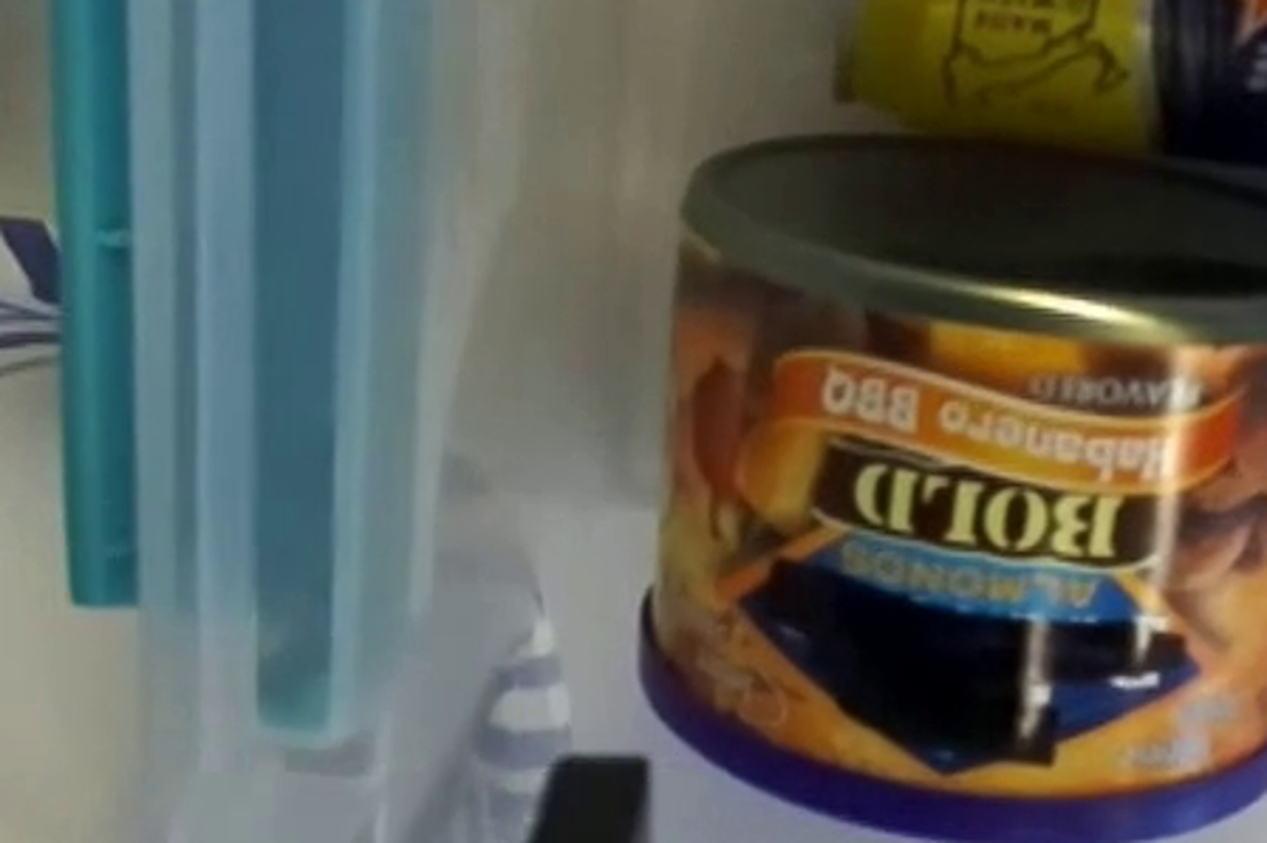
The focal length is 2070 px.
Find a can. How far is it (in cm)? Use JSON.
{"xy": [1013, 340], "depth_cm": 20.9}
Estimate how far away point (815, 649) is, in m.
0.229
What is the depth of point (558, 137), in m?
0.292
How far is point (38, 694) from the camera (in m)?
0.321
